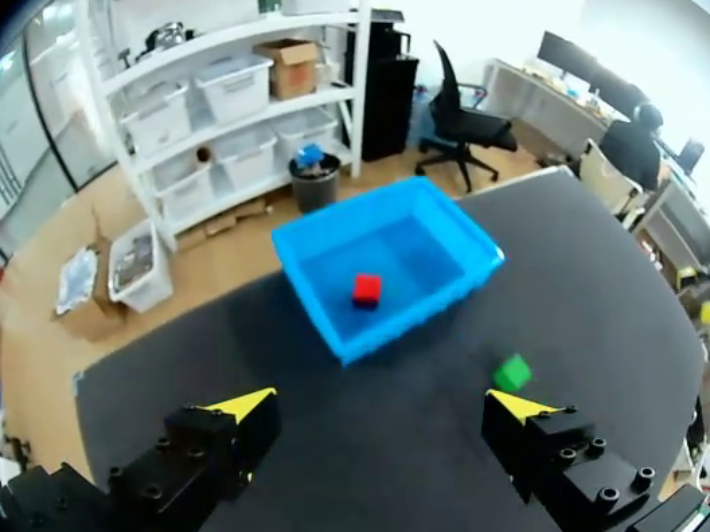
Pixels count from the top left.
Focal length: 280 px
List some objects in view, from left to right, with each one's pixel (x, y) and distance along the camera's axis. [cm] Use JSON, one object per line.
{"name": "white storage bin", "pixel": [155, 286], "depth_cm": 99.7}
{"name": "white storage bin", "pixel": [190, 194], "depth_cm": 105.5}
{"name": "white metal shelf", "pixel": [225, 199], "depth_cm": 119.6}
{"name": "white storage bin", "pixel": [237, 87], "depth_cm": 77.4}
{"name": "white storage bin", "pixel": [246, 156], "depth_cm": 110.0}
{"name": "cardboard box", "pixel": [292, 73], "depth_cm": 89.0}
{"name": "white storage bin", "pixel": [299, 129], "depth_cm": 127.2}
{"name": "black trash can", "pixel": [313, 190], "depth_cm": 123.5}
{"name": "white metal shelf", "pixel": [331, 94], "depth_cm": 106.6}
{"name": "red cube", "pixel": [367, 288], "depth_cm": 32.2}
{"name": "blue plastic bin", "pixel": [428, 253], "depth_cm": 39.6}
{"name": "black office chair", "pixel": [463, 126], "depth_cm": 123.0}
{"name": "green cube", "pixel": [514, 374], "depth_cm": 28.7}

